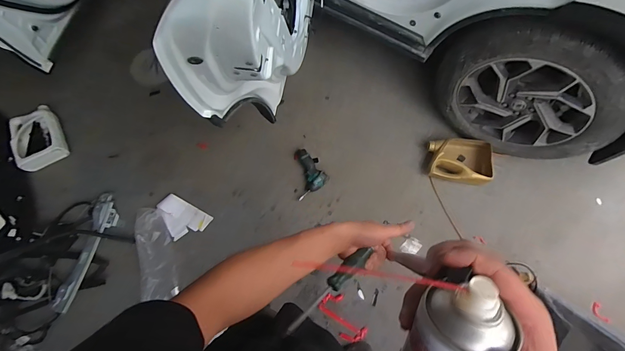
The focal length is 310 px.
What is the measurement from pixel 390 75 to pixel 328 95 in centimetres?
36.2

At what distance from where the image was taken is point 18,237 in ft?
4.518

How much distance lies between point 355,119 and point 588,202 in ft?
3.884

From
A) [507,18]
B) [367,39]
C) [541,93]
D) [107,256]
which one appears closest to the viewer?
[507,18]

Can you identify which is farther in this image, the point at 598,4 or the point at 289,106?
the point at 289,106

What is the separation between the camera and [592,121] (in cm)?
116.3

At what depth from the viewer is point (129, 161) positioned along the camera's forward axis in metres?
1.616

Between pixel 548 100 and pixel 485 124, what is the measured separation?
0.294 m

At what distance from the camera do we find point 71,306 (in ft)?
4.323

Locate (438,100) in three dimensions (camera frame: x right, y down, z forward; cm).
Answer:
(61.1, -36.5, 152.3)

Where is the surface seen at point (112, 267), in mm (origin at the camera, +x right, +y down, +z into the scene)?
(-896, 412, 1406)

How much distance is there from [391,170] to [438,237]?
39.6 centimetres

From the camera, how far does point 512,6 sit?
3.336 ft

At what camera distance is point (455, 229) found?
1481mm

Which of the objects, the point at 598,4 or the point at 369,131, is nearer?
the point at 598,4

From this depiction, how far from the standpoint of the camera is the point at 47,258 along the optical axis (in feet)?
4.482

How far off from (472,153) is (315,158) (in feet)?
2.580

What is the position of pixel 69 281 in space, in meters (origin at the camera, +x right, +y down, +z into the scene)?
(-1.032, 0.451, 1.332)

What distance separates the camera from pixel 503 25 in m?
1.061

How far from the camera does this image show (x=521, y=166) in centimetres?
155.3

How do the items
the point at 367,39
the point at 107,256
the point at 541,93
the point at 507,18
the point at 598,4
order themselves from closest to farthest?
the point at 598,4
the point at 507,18
the point at 541,93
the point at 107,256
the point at 367,39

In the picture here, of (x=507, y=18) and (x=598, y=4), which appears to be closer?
(x=598, y=4)

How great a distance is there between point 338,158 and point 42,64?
53.05 inches
